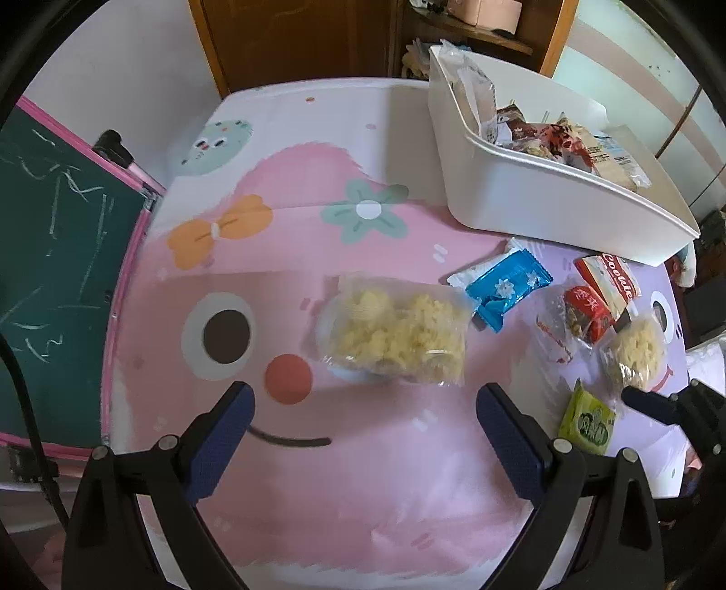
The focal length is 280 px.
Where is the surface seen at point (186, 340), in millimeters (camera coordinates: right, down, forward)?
(-137, 26, 187)

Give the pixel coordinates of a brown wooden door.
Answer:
[290,41]

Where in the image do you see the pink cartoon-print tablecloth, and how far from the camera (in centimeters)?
(317, 499), 14.9 centimeters

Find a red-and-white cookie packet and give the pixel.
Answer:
[610,282]

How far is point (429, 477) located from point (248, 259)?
0.208 meters

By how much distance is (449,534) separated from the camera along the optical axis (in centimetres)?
13.7

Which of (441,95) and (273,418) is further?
(441,95)

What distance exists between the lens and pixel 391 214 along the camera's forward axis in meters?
0.222

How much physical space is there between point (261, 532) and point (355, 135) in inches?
14.56

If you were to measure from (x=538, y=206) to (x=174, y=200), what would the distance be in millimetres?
343

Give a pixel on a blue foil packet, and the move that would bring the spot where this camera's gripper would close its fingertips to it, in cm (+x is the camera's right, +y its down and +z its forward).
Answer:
[504, 285], offset (10.0, -5.0, 4.6)

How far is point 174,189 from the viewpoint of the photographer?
0.806ft

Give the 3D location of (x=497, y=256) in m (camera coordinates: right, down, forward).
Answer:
(0.102, -0.038, 0.189)

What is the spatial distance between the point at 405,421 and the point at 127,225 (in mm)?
549

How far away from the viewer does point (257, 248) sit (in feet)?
0.698

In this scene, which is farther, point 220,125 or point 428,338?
point 220,125

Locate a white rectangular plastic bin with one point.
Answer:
(521, 199)

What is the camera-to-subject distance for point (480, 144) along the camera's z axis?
0.423 ft

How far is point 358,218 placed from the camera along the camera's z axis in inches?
8.68

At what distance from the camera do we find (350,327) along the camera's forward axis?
0.528 feet

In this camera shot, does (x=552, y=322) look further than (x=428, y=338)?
Yes

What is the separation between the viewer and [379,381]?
17.7cm
